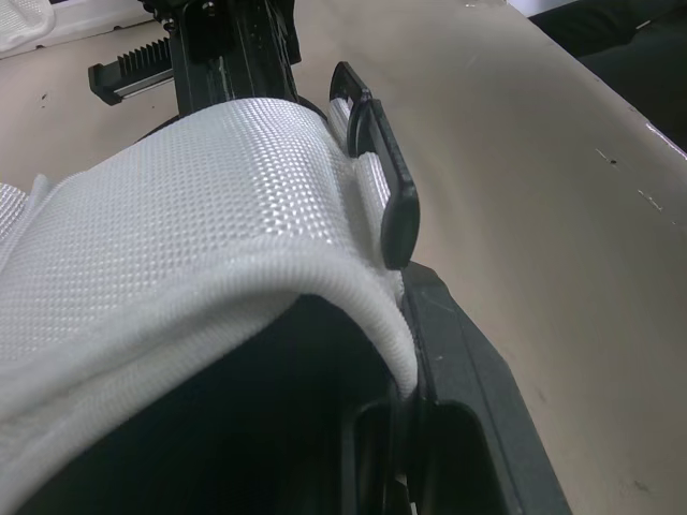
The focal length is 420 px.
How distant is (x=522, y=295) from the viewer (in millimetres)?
134

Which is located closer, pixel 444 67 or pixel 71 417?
pixel 71 417

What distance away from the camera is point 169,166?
72 mm

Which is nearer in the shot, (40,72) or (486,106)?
(486,106)

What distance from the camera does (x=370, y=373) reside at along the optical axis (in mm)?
60

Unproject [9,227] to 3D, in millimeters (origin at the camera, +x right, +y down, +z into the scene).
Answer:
(-78, -6, 97)

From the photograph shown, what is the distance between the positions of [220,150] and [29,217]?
0.191 ft

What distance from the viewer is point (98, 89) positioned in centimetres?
16.1

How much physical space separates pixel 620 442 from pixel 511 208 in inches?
3.31

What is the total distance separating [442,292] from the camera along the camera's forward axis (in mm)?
75

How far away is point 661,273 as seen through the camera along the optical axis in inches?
5.27

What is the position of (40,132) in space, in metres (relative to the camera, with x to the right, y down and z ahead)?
(-0.174, -0.069, 0.238)

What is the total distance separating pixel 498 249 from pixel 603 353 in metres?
0.045

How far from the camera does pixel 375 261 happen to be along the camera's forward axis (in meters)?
0.064

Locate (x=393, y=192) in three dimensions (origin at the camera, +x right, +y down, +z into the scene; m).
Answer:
(0.007, -0.009, 0.064)

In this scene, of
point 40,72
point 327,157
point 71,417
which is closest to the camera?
point 71,417

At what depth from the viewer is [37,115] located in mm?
249

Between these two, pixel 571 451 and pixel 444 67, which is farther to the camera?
pixel 444 67

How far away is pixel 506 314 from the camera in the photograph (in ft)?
0.427

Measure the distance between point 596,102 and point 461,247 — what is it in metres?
0.110

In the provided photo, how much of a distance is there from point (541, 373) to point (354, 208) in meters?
0.082

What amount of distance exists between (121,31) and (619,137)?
32.6cm

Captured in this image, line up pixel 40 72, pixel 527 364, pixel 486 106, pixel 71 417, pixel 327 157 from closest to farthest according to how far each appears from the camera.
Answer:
pixel 71 417 < pixel 327 157 < pixel 527 364 < pixel 486 106 < pixel 40 72
